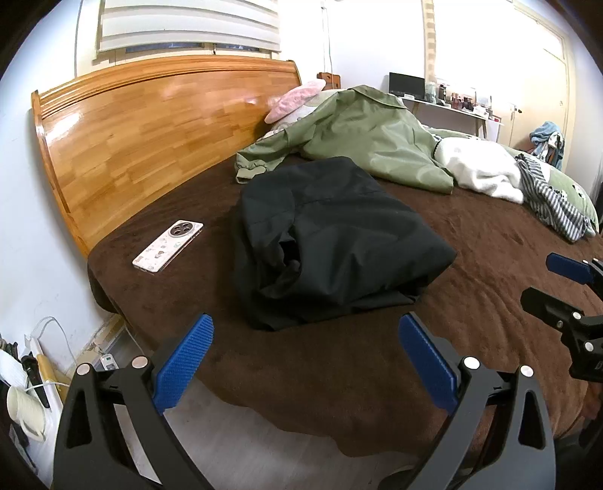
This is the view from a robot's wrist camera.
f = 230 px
<question>Is the distance from the camera to the pink pillow @ (294, 102) smaller than the distance from the camera to the wooden headboard @ (151, 136)?</question>
<answer>nope</answer>
<question>The unfolded green jacket @ (369, 136) vs the brown bed cover @ (490, 271): is the first one farther from the camera?</question>
<answer>yep</answer>
<question>depth of the phone @ (168, 247)
Round it. Reply in plain English.</question>
<answer>39 centimeters or so.</answer>
<question>Check whether the black garment @ (335, 241) lies at a greater depth than pixel (388, 212).</question>
<answer>nope</answer>
<question>Measure how far the black garment @ (335, 241) and the wooden headboard @ (151, 136) are from each other. Round it. Reply in plain English.</question>
<answer>Around 64 centimeters, point to point.</answer>
<question>The white garment @ (482, 170) vs pixel (118, 298): is the first one nearer the camera?</question>
<answer>nope</answer>
<question>Please report the distance between the lens and pixel (454, 111). Round it. Reply in plain English.</question>
<answer>I'd say 150 centimeters.</answer>
<question>i need the depth for pixel (432, 75)
Round it. Reply in plain English.</question>
<answer>It's about 150 centimeters away.</answer>
